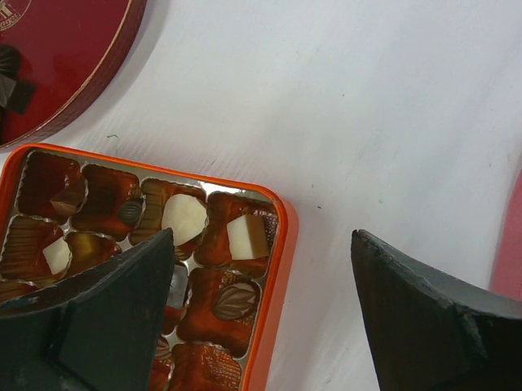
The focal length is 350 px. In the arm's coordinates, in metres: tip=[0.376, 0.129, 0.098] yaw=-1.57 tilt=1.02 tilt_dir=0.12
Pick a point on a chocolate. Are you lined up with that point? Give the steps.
Chocolate: at (11, 93)
Going straight down, the gripper lands at: (275, 237)
Error right in the picture ≈ -0.213 m
Error up in the picture ≈ 0.111 m
Picture right, in the arm's axes = (cos(yaw), sin(yaw)) = (cos(-1.57), sin(-1.57)) = (0.001, -1.000)
Picture up, in the arm's axes = (-sin(yaw), cos(yaw)) = (1.000, 0.001)
Move = error right × picture right + error up × picture up = -0.213 × (0.001, -1.000) + 0.111 × (1.000, 0.001) = (0.111, 0.213) m
Goal = tip + move = (0.376, 0.129) + (0.111, 0.213) = (0.487, 0.342) m
Distance to move = √(0.111² + 0.213²) = 0.240 m
Lined up (within 0.02 m)? 0.240 ≥ 0.02, so no
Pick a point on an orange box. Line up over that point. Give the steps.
Orange box: at (255, 362)
Going straight down, the gripper lands at: (275, 237)
Error right in the picture ≈ -0.014 m
Error up in the picture ≈ -0.069 m
Picture right, in the arm's axes = (cos(yaw), sin(yaw)) = (cos(-1.57), sin(-1.57)) = (0.001, -1.000)
Picture up, in the arm's axes = (-sin(yaw), cos(yaw)) = (1.000, 0.001)
Move = error right × picture right + error up × picture up = -0.014 × (0.001, -1.000) + (-0.069) × (1.000, 0.001) = (-0.069, 0.014) m
Goal = tip + move = (0.376, 0.129) + (-0.069, 0.014) = (0.307, 0.143) m
Distance to move = √((-0.069)² + 0.014²) = 0.070 m
Lined up before the move (within 0.02 m)? 0.070 ≥ 0.02, so no
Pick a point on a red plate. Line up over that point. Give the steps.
Red plate: at (71, 36)
Going straight down, the gripper lands at: (275, 237)
Error right in the picture ≈ -0.175 m
Error up in the picture ≈ 0.162 m
Picture right, in the arm's axes = (cos(yaw), sin(yaw)) = (cos(-1.57), sin(-1.57)) = (0.001, -1.000)
Picture up, in the arm's axes = (-sin(yaw), cos(yaw)) = (1.000, 0.001)
Move = error right × picture right + error up × picture up = -0.175 × (0.001, -1.000) + 0.162 × (1.000, 0.001) = (0.162, 0.175) m
Goal = tip + move = (0.376, 0.129) + (0.162, 0.175) = (0.538, 0.304) m
Distance to move = √(0.162² + 0.175²) = 0.238 m
Lined up before the move (within 0.02 m)? 0.238 ≥ 0.02, so no
